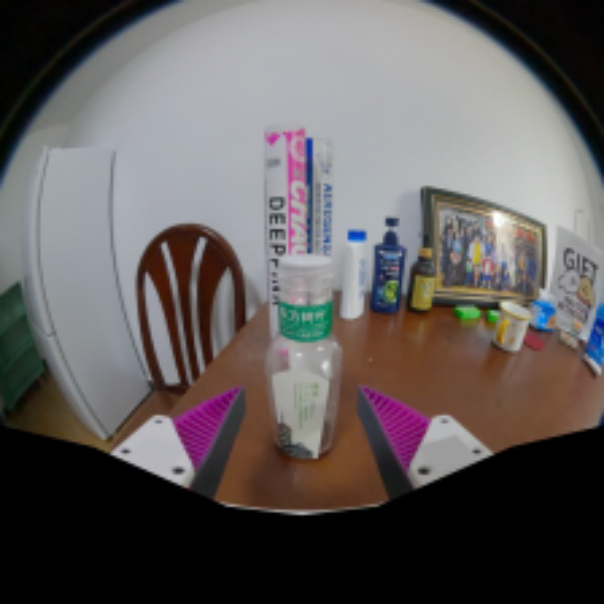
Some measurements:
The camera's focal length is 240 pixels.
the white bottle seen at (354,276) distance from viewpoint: 51 cm
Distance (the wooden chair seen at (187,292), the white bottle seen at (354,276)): 49 cm
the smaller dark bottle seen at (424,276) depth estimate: 53 cm
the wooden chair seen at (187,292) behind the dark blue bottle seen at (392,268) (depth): 14 cm
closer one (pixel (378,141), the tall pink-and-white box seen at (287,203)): The tall pink-and-white box seen at (287,203)
